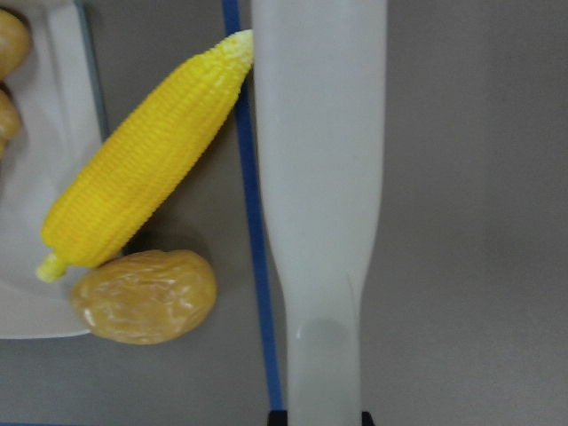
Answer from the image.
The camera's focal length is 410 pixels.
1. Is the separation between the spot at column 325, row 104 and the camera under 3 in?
no
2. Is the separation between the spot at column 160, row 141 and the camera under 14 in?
yes
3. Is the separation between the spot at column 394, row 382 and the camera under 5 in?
no
